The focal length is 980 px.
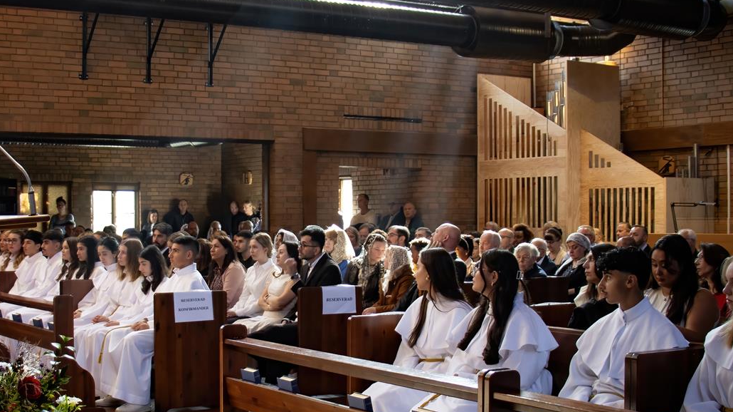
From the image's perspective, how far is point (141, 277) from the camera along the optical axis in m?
8.36

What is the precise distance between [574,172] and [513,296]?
32.5 feet

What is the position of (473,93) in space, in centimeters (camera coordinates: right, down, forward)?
(180, -191, 1694)

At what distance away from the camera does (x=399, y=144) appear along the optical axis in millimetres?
16050

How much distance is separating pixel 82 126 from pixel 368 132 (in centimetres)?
463

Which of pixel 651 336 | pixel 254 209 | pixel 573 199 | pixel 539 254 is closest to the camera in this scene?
pixel 651 336

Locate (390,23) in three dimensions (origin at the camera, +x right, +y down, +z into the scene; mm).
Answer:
(270, -2141, 11685)

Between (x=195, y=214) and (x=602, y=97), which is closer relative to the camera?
(x=602, y=97)

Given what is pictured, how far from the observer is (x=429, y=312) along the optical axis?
5.50 m

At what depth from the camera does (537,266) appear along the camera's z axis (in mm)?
8823

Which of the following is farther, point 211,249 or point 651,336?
point 211,249

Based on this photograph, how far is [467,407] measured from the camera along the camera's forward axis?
4.69m

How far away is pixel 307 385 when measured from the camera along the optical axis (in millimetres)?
7531

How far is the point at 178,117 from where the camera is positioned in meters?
14.3

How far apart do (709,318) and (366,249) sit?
4027 mm

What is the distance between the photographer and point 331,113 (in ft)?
51.0

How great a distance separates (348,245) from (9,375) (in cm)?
649

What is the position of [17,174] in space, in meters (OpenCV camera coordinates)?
(-6.65, -0.61, 18.21)

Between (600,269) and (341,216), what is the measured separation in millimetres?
13299

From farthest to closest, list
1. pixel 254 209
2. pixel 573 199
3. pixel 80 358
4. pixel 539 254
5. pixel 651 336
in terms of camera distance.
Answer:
pixel 254 209
pixel 573 199
pixel 539 254
pixel 80 358
pixel 651 336

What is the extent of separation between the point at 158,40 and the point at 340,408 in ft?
35.0

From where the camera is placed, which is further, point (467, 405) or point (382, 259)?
point (382, 259)

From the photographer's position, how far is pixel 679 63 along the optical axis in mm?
15710
